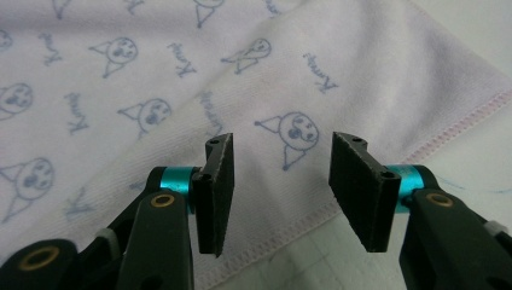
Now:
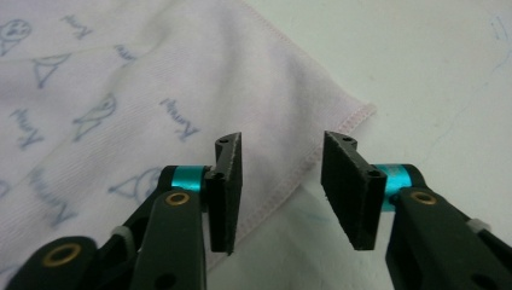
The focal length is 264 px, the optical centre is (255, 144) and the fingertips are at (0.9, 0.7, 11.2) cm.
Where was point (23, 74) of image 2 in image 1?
[184, 13]
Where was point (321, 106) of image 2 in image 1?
[470, 79]
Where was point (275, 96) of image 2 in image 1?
[414, 66]
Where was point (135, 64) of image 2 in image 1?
[281, 18]
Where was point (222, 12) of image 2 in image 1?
out of view
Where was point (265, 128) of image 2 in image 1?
[403, 94]
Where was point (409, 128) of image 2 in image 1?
out of view
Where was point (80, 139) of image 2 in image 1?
[241, 73]
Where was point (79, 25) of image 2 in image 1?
out of view
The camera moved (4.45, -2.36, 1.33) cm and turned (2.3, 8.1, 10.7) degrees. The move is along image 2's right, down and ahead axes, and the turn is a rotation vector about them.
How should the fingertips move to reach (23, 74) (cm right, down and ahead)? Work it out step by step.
Match in image 1: (184, 13)
Lens distortion: small
With the camera's turn undone = (184, 13) rotated by (-2.3, -8.1, -10.7) degrees = (120, 38)
Disparity in x = 120 - 23 = 97 px
Pixels from centre = 120 - 255 = -135 px
Depth = (focal length * move right - pixels from centre * move ahead) / disparity = (264 * 4.45 - (-135) * 1.33) / 97 = (1174.8 - (-179.55)) / 97 = 1354.35 / 97 = 14.0 cm
Right of the camera: about -12.5 cm
Down from the camera: about -3.7 cm
Offset = (right, down, depth) - fingertips = (-12.5, -3.7, 14.0) - (0.9, 0.7, 11.2) = (-13.4, -4.4, 2.8) cm
Between the fingers? no
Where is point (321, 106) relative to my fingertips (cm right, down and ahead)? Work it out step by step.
Match in image 1: (470, 79)
Lens distortion: small
With the camera's turn undone = (470, 79) rotated by (-2.3, -8.1, -10.7) degrees = (400, 64)
Disparity in x = 400 - 321 = 79 px
Pixels from centre = 400 - 255 = 145 px
Depth = (focal length * move right - pixels from centre * move ahead) / disparity = (264 * 4.45 - 145 * 1.33) / 79 = (1174.8 - 192.85) / 79 = 981.95 / 79 = 12.4 cm
Right of the camera = (x - centre x) * depth / focal length = (321 - 255) * 12.4 / 264 = 3.1 cm
Down from the camera = (y - centre y) * depth / focal length = (106 - 144) * 12.4 / 264 = -1.8 cm
Offset = (right, down, depth) - fingertips = (3.1, -1.8, 12.4) - (0.9, 0.7, 11.2) = (2.2, -2.5, 1.2) cm
Between the fingers? no
